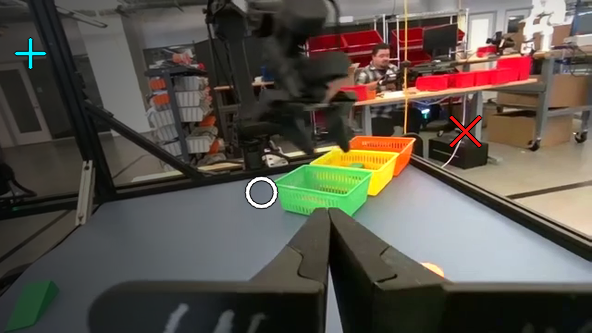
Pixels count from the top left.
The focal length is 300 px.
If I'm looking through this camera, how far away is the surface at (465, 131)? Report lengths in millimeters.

3073 mm

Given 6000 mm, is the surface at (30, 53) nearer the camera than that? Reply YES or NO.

YES

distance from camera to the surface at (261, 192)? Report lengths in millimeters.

618 mm

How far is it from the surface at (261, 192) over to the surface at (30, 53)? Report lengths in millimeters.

4695 mm

